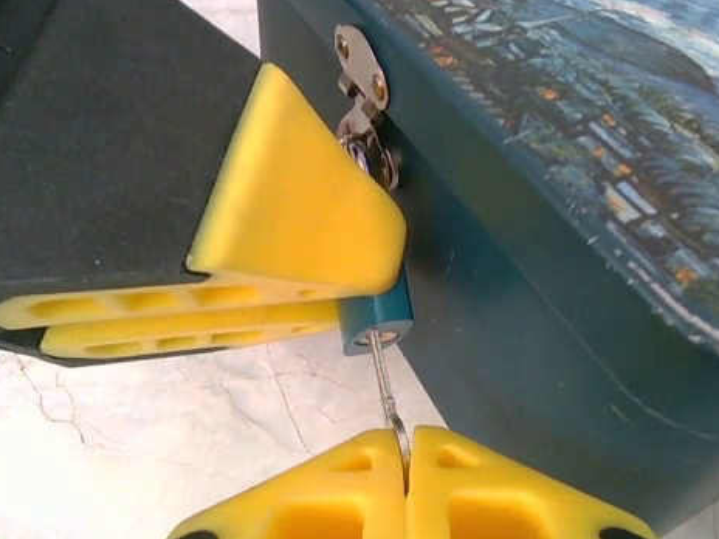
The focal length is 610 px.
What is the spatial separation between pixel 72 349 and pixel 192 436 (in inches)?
4.15

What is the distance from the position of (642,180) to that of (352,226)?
0.04 meters

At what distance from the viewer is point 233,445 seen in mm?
207

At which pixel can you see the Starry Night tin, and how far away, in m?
(605, 93), 0.094 m

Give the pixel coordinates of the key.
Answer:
[385,380]

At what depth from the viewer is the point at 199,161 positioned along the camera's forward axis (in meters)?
0.09

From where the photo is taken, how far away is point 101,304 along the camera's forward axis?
0.09 metres

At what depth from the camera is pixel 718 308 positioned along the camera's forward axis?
0.07 meters

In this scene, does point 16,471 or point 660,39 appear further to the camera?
point 16,471

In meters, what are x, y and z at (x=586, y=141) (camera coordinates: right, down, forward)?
(0.033, -0.019, 0.086)

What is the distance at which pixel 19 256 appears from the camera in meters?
0.08

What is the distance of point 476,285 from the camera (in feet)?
0.38

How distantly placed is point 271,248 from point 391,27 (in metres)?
0.05

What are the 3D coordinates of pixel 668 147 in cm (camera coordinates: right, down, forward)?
(4.5, -1.8, 8.5)

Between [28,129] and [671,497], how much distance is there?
10.6 centimetres

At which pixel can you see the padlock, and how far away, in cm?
(378, 315), 10.7 cm

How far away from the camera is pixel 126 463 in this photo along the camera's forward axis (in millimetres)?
217

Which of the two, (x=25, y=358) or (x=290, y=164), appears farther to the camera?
(x=25, y=358)

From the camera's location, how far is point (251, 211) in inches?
3.42

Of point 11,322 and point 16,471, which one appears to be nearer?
point 11,322
